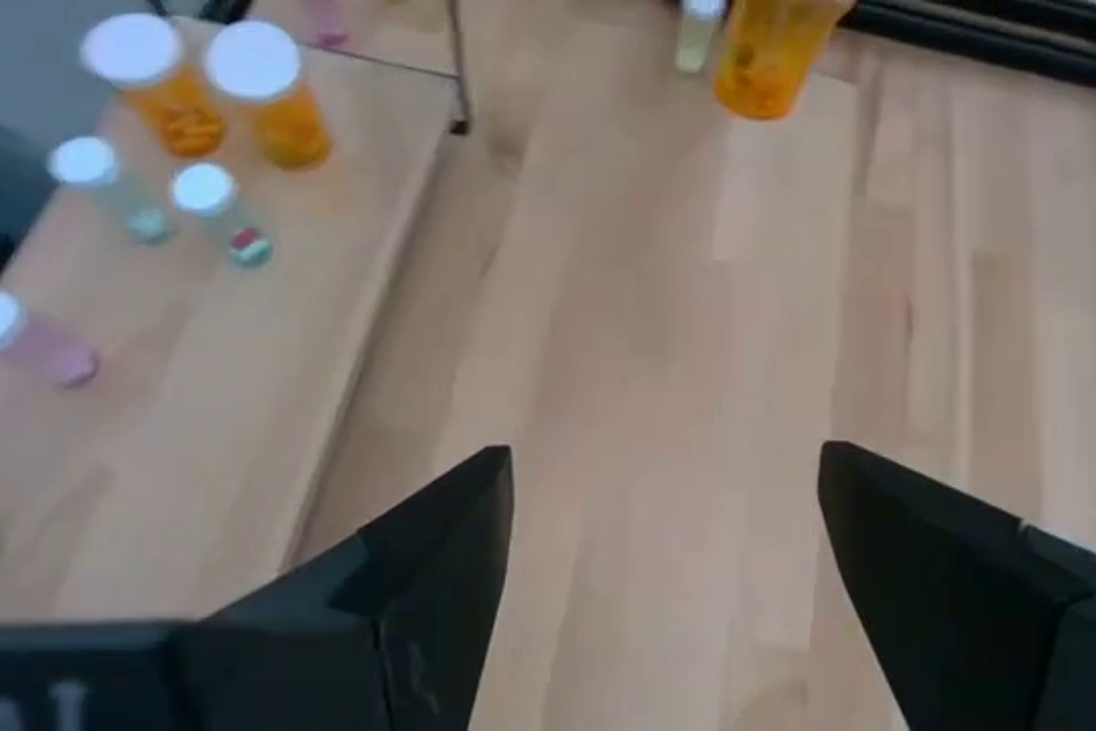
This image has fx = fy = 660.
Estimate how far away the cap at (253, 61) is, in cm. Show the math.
Real span ≈ 4.7 cm
Opposite edges: (206, 61), (301, 61)
Span in pixels = 301 - 206 = 95 px
Distance from the camera = focal length × real span / span in pixels = 660 × 4.7 / 95 = 32.7 cm
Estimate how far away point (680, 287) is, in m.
0.445
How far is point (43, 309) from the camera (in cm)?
34.8
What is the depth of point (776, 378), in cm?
42.7
